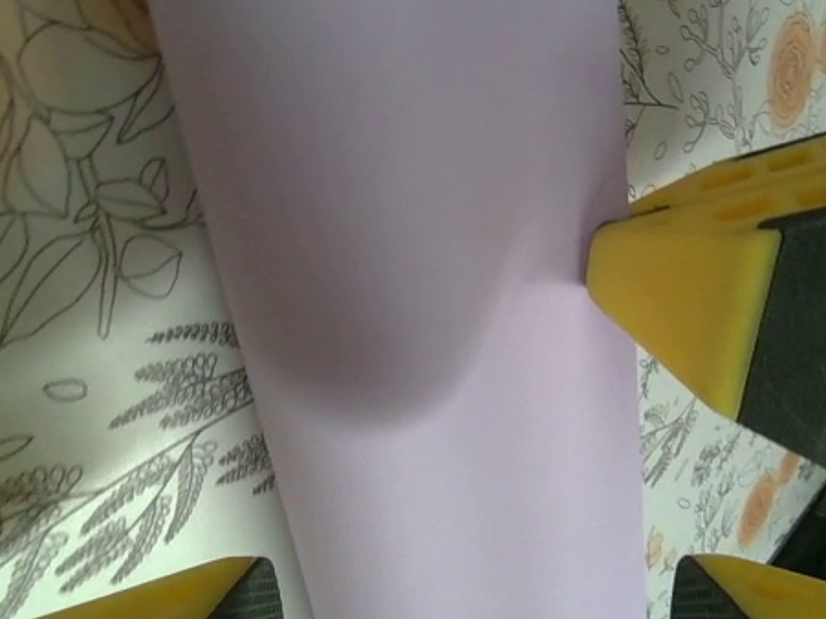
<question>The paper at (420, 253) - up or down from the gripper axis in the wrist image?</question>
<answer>Up</answer>
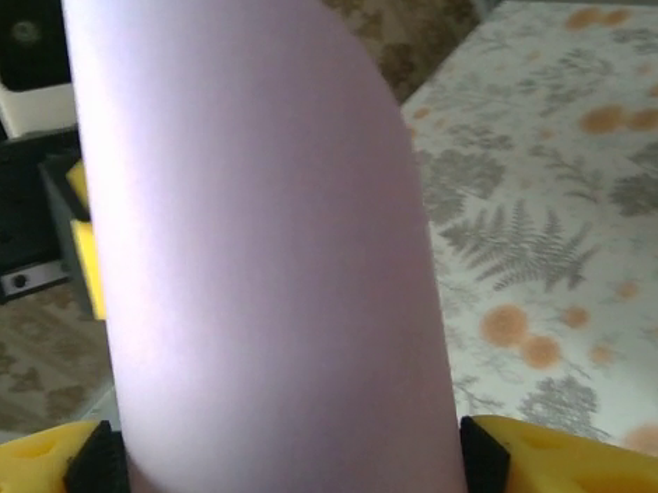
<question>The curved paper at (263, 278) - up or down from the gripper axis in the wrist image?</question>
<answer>Up</answer>
